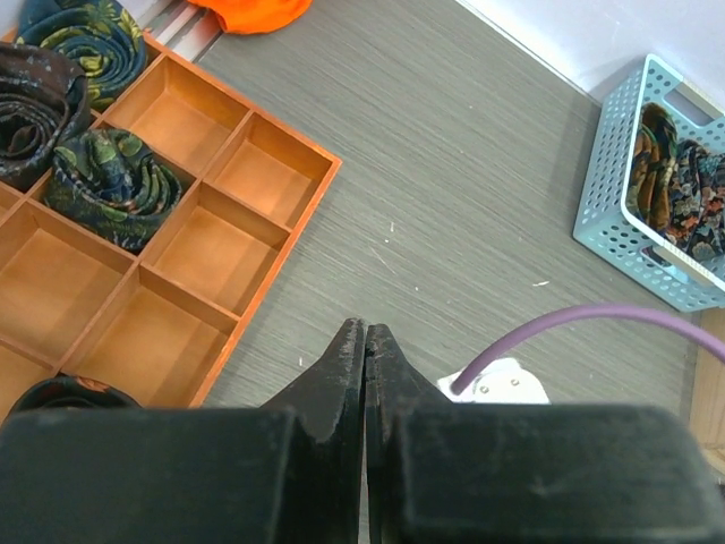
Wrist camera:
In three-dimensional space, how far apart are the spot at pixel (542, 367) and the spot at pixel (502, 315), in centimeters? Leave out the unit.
6.9
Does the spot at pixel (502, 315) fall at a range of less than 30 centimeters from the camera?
no
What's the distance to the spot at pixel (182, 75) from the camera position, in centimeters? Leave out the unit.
42.2
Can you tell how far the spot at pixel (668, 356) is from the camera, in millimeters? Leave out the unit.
582
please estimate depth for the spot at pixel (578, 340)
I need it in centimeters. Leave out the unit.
53.7
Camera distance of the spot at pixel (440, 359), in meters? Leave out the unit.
0.465
